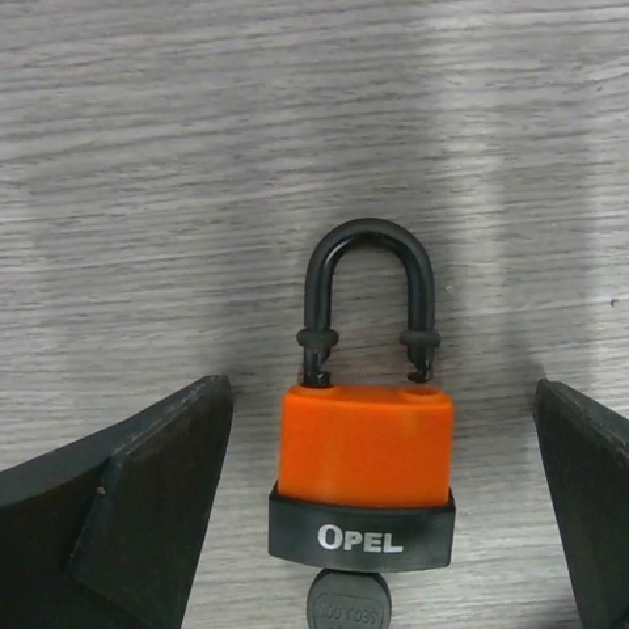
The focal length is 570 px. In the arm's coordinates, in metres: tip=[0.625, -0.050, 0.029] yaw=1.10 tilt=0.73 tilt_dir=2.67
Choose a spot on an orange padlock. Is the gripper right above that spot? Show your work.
Orange padlock: at (367, 446)
Going straight down, the gripper lands at: (379, 385)
Error right in the picture ≈ -0.003 m
Error up in the picture ≈ -0.010 m
Picture right, in the arm's axes = (cos(yaw), sin(yaw)) = (cos(1.10), sin(1.10)) = (0.454, 0.891)
Picture up, in the arm's axes = (-sin(yaw), cos(yaw)) = (-0.891, 0.454)
Move = error right × picture right + error up × picture up = -0.003 × (0.454, 0.891) + (-0.010) × (-0.891, 0.454) = (0.008, -0.007) m
Goal = tip + move = (0.625, -0.050) + (0.008, -0.007) = (0.633, -0.057) m
Distance to move = √(0.008² + (-0.007)²) = 0.011 m
Lined up (within 0.02 m)? 0.011 < 0.02, so yes
